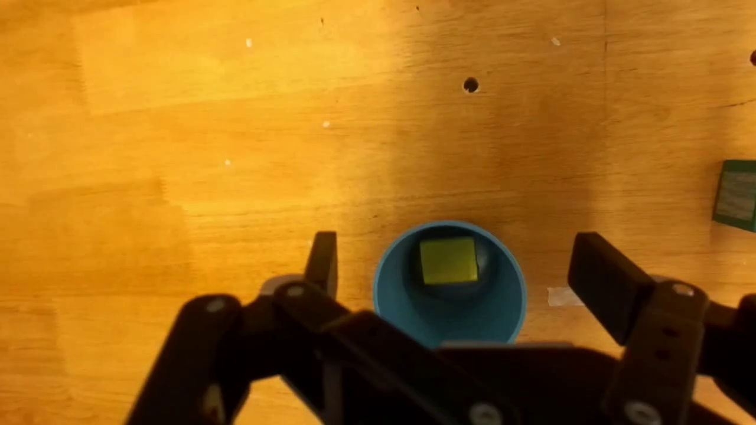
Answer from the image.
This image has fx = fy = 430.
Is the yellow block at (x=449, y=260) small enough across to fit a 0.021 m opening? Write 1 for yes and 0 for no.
0

